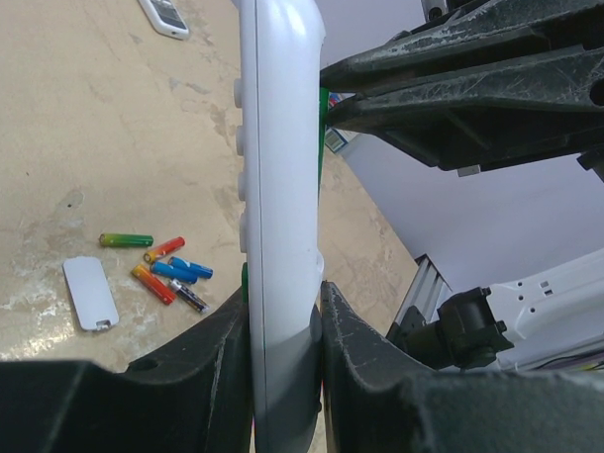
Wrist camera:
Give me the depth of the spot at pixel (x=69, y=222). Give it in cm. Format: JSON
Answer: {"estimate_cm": 31.5}
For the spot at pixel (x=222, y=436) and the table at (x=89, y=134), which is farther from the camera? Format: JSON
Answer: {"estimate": "table at (x=89, y=134)"}
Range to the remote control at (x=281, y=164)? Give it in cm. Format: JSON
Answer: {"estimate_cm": 9.1}
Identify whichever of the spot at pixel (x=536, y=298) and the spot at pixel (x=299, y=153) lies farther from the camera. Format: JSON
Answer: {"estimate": "spot at pixel (x=536, y=298)"}
